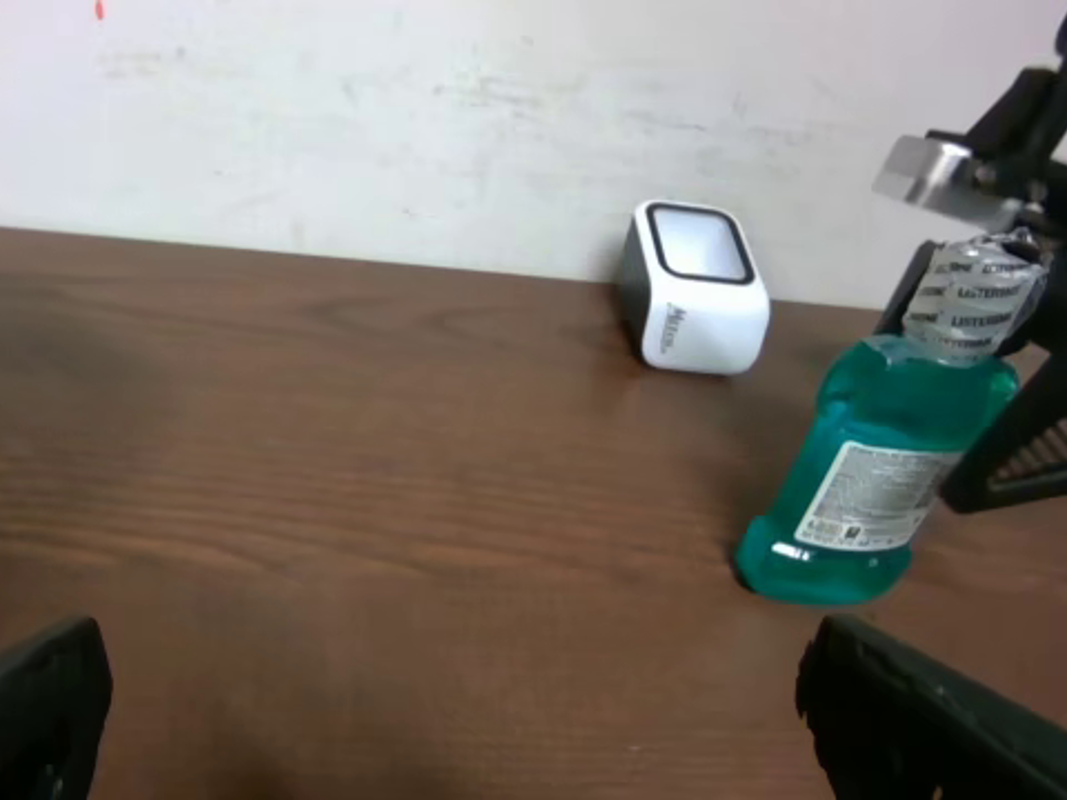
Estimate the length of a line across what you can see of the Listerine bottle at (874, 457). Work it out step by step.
Real size ≈ 18.0 cm
Opposite edges: (787, 600), (1012, 235)
Apparent size = √((1012 − 787)² + (600 − 235)²) = 429 px
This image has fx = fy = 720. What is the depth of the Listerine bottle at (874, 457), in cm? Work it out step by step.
Distance = focal length × real size ÷ apparent size = 720 × 18.0 ÷ 429 = 30.2 cm
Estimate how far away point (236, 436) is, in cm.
39.2
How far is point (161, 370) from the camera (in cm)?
43.5
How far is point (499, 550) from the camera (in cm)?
34.9
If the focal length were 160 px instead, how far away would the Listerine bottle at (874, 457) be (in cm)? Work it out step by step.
Distance = focal length × real size ÷ apparent size = 160 × 18.0 ÷ 429 = 6.7 cm
